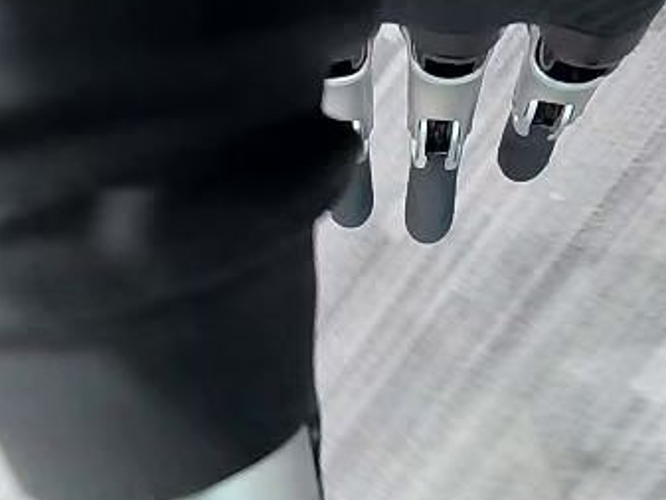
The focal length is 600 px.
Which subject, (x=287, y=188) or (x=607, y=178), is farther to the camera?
(x=607, y=178)

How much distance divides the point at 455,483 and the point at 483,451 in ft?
0.14

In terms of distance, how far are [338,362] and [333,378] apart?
0.058 ft

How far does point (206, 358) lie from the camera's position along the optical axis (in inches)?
2.43

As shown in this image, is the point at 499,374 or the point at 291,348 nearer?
the point at 291,348

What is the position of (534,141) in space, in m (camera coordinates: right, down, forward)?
(0.054, -0.029, 0.156)

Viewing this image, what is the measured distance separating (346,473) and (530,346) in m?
0.23

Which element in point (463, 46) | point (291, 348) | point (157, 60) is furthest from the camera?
point (463, 46)

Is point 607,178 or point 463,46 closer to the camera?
point 463,46

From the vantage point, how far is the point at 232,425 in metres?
0.07

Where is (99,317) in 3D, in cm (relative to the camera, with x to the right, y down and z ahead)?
(-2.1, 0.6, 5.6)

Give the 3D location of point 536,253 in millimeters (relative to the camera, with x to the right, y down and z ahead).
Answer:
(193, 4, 547)

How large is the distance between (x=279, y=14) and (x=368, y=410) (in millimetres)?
581

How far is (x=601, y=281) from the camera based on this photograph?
52.0 centimetres

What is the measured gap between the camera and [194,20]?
0.153ft

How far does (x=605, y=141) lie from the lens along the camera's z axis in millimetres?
533

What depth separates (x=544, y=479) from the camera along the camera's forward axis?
52.1cm

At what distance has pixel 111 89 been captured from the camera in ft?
0.15

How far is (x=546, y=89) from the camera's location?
0.13 metres

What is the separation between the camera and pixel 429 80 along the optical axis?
12.5cm

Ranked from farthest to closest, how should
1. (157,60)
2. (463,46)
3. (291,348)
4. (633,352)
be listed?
(633,352) → (463,46) → (291,348) → (157,60)

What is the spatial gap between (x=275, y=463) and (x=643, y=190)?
535mm
